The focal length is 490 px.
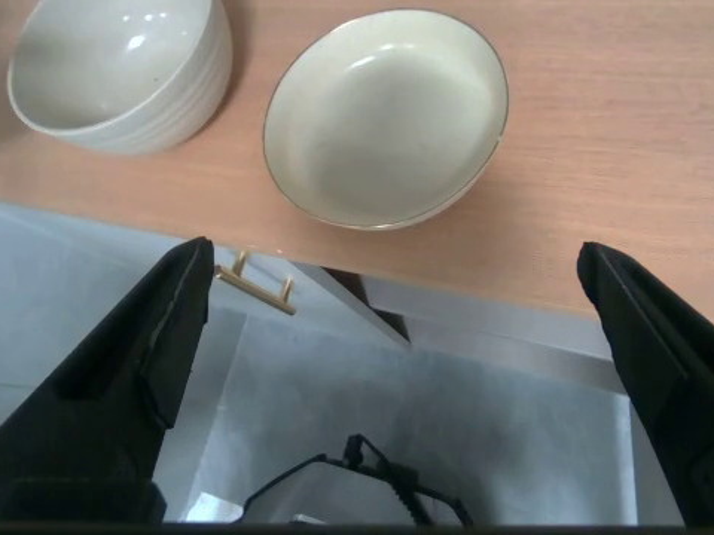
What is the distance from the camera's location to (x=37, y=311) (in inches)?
26.08

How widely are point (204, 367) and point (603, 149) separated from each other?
0.975m

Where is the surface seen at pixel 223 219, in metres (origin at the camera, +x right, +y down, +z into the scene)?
(-0.087, -0.032, 0.322)

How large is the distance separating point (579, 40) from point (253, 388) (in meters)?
1.015

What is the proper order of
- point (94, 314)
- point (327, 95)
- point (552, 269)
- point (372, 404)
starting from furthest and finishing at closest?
point (372, 404)
point (94, 314)
point (327, 95)
point (552, 269)

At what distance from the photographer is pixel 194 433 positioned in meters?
1.093

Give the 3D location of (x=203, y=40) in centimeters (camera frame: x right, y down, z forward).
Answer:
(-9.2, -13.6, 29.2)

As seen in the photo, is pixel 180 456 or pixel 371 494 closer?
pixel 371 494

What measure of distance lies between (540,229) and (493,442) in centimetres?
77.2

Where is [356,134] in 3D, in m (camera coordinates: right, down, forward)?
(0.000, -0.087, 0.317)

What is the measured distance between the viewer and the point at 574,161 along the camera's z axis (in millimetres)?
268

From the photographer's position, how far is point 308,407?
1.084 m

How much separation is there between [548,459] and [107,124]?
88.4cm

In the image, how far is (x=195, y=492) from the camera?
1.135m

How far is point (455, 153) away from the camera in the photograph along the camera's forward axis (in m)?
0.291

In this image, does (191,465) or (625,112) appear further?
(191,465)

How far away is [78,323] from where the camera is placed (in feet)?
2.368

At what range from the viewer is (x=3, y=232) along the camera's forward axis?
1.984 feet

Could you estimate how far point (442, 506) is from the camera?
30.41 inches

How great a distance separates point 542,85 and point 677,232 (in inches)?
4.63

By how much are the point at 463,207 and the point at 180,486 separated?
3.528ft

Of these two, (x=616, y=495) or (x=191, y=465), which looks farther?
(x=191, y=465)

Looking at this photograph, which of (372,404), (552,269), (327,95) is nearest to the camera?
(552,269)
